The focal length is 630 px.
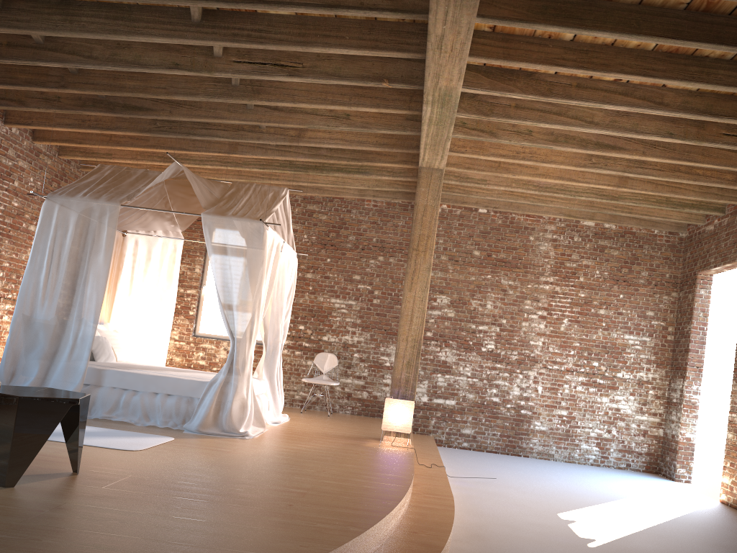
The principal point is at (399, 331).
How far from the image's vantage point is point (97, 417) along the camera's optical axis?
6046 mm

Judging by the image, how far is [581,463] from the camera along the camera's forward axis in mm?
9612

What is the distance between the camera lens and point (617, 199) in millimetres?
8545

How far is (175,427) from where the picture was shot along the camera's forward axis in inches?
239

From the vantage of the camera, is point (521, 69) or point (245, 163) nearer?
point (521, 69)

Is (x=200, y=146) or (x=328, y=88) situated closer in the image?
(x=328, y=88)

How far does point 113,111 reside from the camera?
22.5 ft

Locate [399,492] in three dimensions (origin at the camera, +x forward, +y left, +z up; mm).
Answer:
(4475, 2, -1137)

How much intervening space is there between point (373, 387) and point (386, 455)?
11.8ft

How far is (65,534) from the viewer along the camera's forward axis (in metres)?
2.75

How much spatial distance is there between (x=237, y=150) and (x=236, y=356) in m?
3.14

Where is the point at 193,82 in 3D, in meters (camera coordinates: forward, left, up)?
(6.27, 2.05, 2.46)

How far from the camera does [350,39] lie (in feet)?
16.7

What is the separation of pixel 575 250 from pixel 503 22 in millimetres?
5683

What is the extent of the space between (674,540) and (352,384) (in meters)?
5.36

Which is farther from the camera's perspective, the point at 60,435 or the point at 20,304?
the point at 20,304

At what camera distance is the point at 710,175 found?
7.37 metres

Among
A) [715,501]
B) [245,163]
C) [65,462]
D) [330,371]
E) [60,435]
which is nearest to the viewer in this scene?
[65,462]

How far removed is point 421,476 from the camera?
20.1ft

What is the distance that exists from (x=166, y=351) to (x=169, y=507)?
16.6 feet

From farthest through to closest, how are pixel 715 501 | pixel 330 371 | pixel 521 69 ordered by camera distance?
pixel 330 371 > pixel 715 501 > pixel 521 69

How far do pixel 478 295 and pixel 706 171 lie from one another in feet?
11.7

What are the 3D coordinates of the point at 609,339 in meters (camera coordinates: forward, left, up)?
(9.69, -3.20, -0.12)
